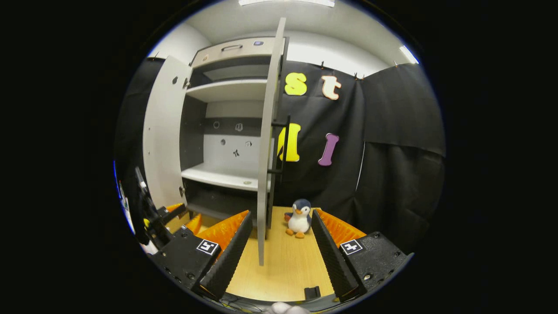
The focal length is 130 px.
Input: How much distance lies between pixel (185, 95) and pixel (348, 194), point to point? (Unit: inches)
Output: 57.3 in.
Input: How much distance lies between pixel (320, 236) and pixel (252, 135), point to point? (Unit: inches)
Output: 26.2 in.
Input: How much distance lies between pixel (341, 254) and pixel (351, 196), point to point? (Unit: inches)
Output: 47.4 in.
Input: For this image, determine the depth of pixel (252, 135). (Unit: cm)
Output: 68.5 cm.
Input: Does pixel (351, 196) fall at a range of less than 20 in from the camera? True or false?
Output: False.
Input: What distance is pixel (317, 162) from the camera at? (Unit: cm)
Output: 98.7 cm.
